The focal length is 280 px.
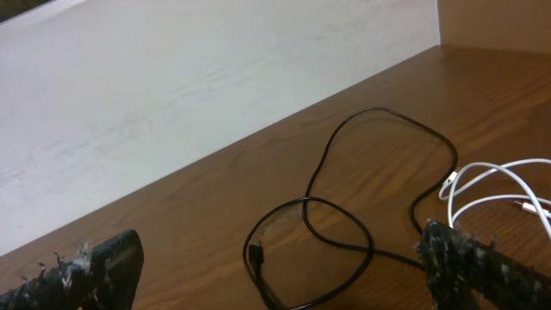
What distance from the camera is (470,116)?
388 mm

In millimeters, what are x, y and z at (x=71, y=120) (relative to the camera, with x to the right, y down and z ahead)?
(-377, -63, 517)

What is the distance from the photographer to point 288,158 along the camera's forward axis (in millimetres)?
480

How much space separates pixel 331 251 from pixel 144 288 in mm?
246

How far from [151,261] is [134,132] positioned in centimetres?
27.2

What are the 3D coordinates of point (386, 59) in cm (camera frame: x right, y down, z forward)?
(25.3, -21.0, 62.2)

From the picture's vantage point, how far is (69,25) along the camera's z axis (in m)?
0.461

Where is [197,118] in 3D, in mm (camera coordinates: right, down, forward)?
(-155, -73, 573)

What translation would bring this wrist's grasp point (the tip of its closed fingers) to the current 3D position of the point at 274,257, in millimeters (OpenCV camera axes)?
(2, 84, 224)

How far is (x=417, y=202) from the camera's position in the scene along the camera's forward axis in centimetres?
30.4

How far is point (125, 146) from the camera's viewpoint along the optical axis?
22.09 inches

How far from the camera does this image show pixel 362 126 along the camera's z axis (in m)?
0.476

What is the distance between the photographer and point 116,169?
575mm

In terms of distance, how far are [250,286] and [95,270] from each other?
0.254 m

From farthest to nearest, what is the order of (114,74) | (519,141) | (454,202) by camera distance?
(114,74)
(519,141)
(454,202)

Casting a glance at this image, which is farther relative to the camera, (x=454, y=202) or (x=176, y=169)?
(x=176, y=169)

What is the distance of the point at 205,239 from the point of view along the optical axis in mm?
390

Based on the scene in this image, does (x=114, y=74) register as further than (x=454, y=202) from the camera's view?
Yes

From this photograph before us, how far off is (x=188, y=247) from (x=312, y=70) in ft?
1.375

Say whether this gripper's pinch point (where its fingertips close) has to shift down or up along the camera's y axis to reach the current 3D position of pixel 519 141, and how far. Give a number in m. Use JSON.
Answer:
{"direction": "up", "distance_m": 0.049}

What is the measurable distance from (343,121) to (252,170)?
18.7 cm

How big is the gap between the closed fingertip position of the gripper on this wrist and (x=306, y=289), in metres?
0.205

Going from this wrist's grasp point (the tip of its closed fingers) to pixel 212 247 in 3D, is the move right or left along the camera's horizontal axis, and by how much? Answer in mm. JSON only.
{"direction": "left", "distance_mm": 81}

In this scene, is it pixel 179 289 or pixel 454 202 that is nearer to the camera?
pixel 454 202

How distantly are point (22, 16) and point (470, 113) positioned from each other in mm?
702

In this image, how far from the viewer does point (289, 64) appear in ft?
1.883

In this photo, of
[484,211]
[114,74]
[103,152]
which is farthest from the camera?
[103,152]
